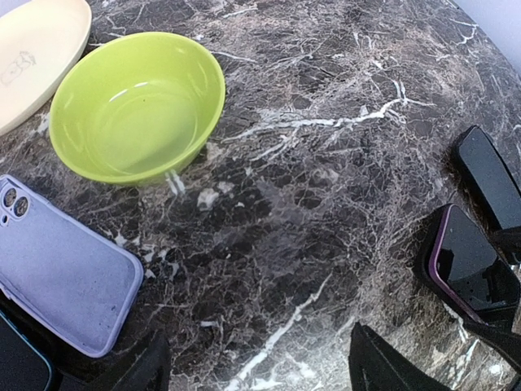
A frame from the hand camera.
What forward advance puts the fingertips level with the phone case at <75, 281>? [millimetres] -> Around 55 millimetres.
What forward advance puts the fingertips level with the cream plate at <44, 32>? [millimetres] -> Around 202 millimetres.
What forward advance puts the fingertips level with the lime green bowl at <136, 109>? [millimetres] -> Around 135 millimetres.
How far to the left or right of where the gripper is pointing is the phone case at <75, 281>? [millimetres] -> Left 121 millimetres.
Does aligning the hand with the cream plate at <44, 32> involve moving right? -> No.
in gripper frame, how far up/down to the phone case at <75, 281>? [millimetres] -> Down 27 millimetres.
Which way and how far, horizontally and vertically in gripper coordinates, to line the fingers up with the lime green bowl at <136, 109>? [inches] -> Left 3.6 inches, up 2.7 inches.
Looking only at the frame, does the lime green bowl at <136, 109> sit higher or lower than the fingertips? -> Higher.
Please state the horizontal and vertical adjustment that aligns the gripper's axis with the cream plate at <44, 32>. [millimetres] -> Left 235 millimetres, up 167 millimetres.
